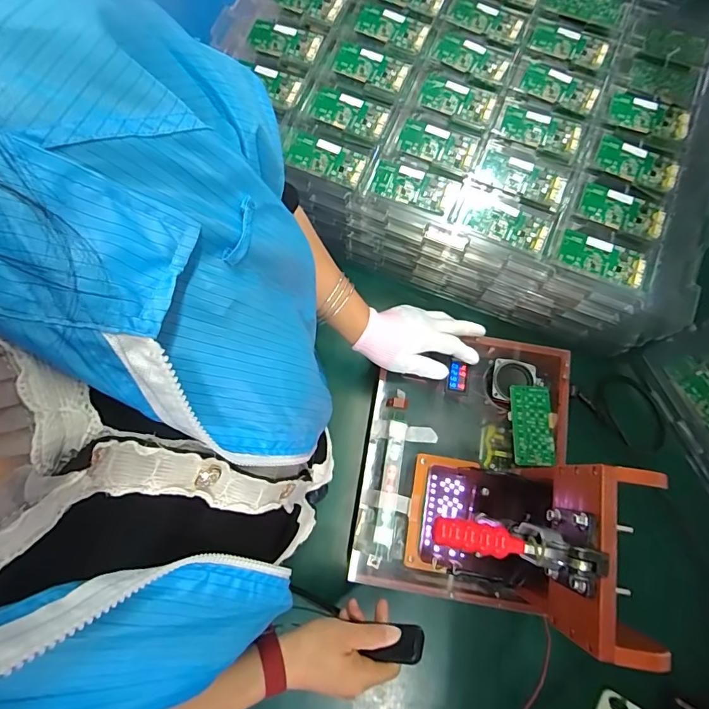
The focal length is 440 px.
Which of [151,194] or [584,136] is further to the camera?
[584,136]

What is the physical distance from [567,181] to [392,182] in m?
0.208

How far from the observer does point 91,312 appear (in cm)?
16.6

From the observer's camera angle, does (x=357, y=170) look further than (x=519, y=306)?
No

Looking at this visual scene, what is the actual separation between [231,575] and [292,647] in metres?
0.213

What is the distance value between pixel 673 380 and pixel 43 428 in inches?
28.01

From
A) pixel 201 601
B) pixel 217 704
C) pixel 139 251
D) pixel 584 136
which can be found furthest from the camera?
pixel 584 136

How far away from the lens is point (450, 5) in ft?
1.923

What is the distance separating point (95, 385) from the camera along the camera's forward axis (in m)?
0.182

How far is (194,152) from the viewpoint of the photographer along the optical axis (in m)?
0.214

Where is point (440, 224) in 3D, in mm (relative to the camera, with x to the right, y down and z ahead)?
(100, -152, 516)

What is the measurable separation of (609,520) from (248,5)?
73.4 centimetres

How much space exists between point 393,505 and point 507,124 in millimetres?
478

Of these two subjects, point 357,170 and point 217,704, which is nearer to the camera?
point 217,704

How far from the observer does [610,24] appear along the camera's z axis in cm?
57.0

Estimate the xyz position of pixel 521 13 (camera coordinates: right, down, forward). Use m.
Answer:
(0.221, -0.450, 0.582)

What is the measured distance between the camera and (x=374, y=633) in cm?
42.8

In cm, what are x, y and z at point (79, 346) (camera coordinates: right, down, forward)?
(-10.5, -0.3, 16.9)

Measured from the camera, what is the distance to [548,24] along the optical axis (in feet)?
1.889

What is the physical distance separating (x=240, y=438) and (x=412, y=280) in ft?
1.453

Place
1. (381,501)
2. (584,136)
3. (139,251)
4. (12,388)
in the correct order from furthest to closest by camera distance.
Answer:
(584,136), (381,501), (139,251), (12,388)

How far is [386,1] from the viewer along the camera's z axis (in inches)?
23.35

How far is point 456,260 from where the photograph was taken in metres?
0.542
